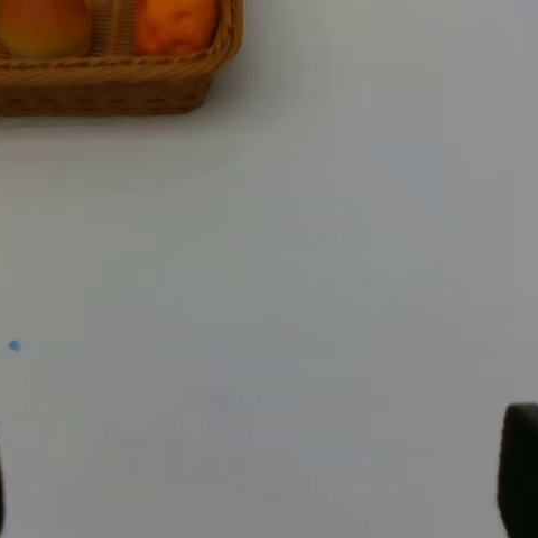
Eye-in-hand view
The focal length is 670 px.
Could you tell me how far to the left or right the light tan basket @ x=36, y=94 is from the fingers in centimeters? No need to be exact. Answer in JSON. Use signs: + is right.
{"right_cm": -13}
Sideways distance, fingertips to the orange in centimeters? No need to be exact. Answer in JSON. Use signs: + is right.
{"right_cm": -4}
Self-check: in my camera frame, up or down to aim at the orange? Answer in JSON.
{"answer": "up"}
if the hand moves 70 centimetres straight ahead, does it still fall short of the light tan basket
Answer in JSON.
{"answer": false}
